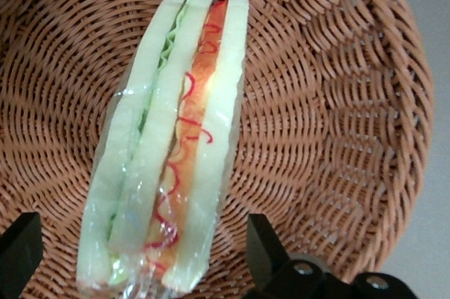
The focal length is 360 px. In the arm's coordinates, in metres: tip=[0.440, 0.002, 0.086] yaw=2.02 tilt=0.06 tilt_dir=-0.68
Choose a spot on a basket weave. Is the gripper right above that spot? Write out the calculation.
Basket weave: pixel (31, 1)
Going straight down, the gripper lands at: (147, 231)
Offset right in the image ≈ -0.077 m
Offset up in the image ≈ 0.112 m
Image right, in the arm's axes = (cos(yaw), sin(yaw)) = (cos(2.02), sin(2.02)) = (-0.434, 0.901)
Image up, in the arm's axes = (-sin(yaw), cos(yaw)) = (-0.901, -0.434)
Move = offset right · image right + offset up · image up = -0.077 · (-0.434, 0.901) + 0.112 · (-0.901, -0.434) = (-0.067, -0.118) m
Target = tip + move = (0.440, 0.002) + (-0.067, -0.118) = (0.373, -0.116) m
Length of the move = √((-0.067)² + (-0.118)²) = 0.136 m
Lined up (within 0.02 m)? 0.136 ≥ 0.02, so no
